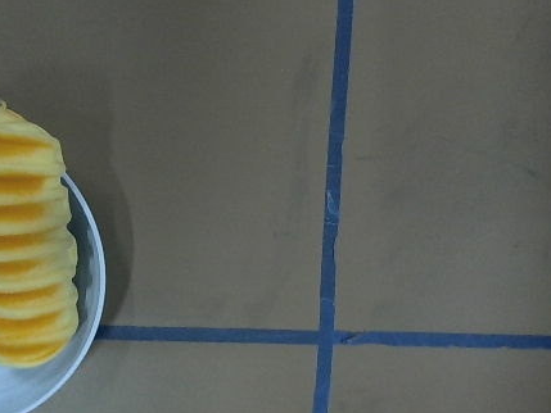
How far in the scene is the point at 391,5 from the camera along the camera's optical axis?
1.254ft

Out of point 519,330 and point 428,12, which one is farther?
point 519,330

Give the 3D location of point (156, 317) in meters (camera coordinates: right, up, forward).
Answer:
(-0.078, -0.073, 0.386)

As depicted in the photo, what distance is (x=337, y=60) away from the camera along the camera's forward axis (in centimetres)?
38.2

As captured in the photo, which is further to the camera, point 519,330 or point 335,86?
point 519,330

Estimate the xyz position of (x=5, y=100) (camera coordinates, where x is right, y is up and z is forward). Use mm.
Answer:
(-167, 66, 365)

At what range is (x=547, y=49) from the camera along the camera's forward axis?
1.296ft

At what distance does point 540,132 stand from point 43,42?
0.32 meters

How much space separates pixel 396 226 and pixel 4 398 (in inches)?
10.91

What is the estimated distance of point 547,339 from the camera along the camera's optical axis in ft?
1.35

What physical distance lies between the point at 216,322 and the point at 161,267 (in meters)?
0.05

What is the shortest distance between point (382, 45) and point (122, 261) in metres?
0.21

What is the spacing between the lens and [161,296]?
385mm

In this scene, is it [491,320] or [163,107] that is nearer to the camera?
[163,107]

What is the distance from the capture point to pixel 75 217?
1.200ft

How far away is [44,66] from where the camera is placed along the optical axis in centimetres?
36.5

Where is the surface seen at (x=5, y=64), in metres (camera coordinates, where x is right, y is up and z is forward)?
(-0.166, 0.087, 0.363)

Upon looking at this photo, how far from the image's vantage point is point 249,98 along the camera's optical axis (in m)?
0.38

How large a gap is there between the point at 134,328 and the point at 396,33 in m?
0.25

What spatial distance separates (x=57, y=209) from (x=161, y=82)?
0.335 feet

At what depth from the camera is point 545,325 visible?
0.41 meters
